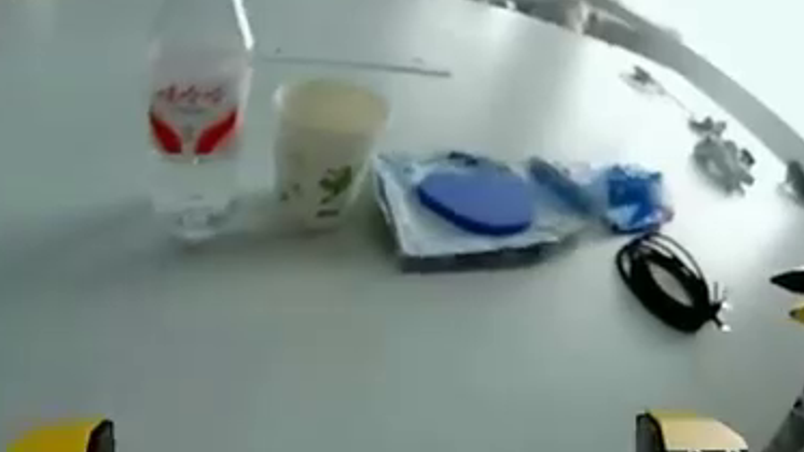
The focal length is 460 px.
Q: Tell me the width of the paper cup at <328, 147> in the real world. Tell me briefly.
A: The real-world width of the paper cup at <328, 147> is close to 5.7 cm.
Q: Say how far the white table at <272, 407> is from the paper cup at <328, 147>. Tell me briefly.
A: The distance from the white table at <272, 407> to the paper cup at <328, 147> is 14.0 cm.
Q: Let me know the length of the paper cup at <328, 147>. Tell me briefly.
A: From one end to the other, the paper cup at <328, 147> is roughly 9.8 cm.
